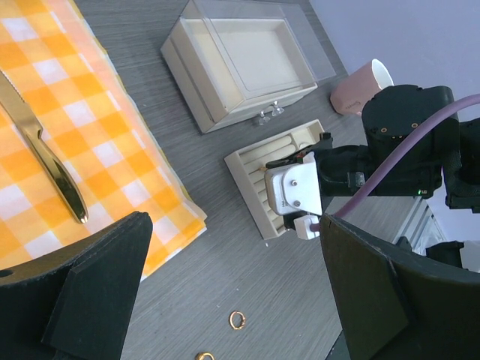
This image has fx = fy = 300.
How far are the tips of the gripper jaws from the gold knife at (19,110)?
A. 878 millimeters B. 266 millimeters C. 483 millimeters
B
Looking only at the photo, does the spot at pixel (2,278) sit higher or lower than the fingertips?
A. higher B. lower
B
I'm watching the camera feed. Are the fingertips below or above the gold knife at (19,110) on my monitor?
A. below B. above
A
